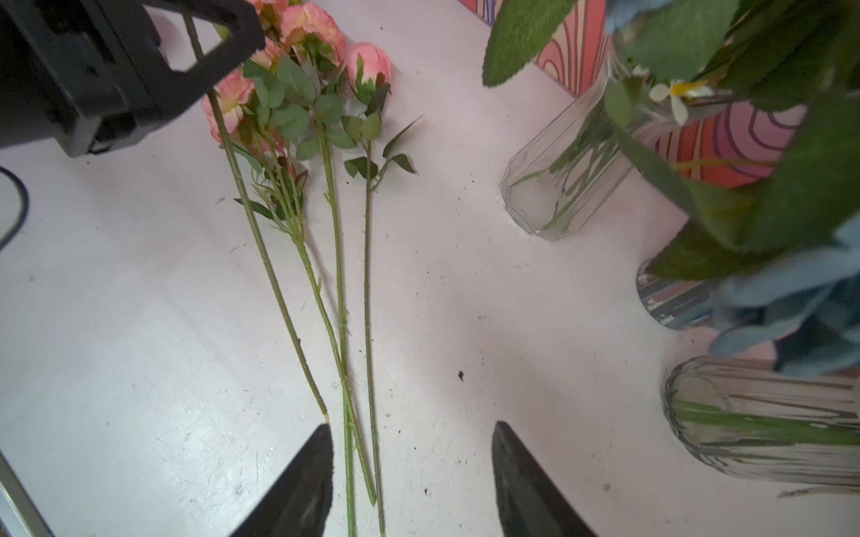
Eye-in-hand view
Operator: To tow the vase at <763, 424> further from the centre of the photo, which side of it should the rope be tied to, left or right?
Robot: right
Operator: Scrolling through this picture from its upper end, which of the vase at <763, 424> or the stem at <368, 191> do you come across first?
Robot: the stem
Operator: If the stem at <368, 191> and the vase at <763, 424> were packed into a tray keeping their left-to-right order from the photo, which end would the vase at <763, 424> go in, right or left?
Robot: right
